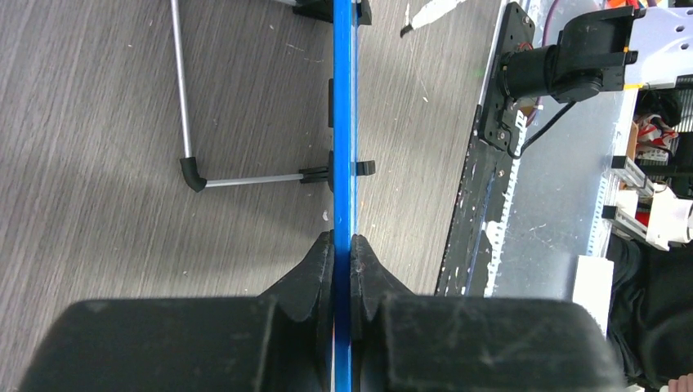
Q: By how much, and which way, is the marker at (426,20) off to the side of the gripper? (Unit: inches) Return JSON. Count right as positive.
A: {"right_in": 1.6}
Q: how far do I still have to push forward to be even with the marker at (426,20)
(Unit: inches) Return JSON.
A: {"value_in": 3.4}
